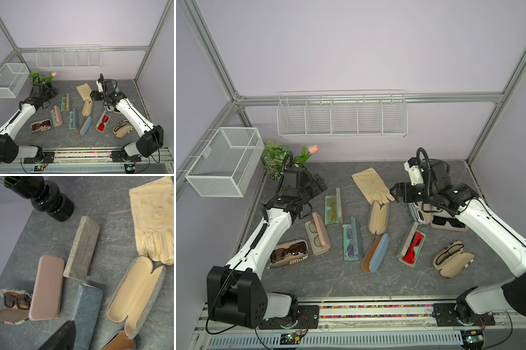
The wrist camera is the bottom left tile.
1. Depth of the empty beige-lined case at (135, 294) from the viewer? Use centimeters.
Roughly 31.1 centimeters.
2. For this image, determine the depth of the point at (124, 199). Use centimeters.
Roughly 41.2 centimeters.
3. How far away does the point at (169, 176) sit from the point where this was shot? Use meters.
Roughly 0.327 meters.
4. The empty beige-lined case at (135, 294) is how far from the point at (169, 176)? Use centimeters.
Roughly 32.5 centimeters.
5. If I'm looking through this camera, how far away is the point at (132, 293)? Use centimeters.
Roughly 31.1 centimeters.
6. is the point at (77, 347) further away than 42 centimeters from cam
No.
